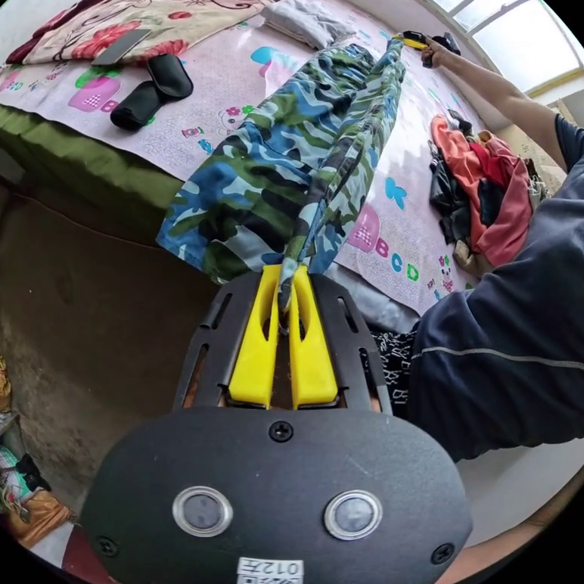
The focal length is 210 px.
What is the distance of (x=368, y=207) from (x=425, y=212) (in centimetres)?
26.7

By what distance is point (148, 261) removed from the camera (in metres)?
0.952

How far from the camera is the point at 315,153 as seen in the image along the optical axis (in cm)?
39.3

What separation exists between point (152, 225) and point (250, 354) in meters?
0.383

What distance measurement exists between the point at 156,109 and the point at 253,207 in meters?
0.315

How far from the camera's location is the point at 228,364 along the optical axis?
7.1 cm

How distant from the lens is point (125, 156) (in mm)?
266

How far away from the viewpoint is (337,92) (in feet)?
1.360

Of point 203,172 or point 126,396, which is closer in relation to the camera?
point 203,172

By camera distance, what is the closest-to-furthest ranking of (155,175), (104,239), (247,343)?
(247,343)
(155,175)
(104,239)

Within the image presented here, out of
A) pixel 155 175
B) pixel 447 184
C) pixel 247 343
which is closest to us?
pixel 247 343

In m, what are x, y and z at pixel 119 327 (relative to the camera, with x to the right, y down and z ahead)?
(-0.909, 0.211, 0.890)

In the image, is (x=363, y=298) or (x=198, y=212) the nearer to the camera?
(x=198, y=212)

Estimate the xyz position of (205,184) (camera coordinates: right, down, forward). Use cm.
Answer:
(-14.3, -17.8, 30.5)

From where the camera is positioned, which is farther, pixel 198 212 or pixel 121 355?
pixel 121 355

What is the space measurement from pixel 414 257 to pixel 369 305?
21.3cm

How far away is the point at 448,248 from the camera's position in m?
0.617

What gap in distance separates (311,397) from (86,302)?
52.20 inches

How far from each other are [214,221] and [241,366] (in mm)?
319

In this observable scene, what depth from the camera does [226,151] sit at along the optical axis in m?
0.307

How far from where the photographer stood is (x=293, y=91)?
366mm

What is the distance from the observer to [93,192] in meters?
0.279

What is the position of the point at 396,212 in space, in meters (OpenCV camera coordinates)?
(0.279, -0.202, 0.500)
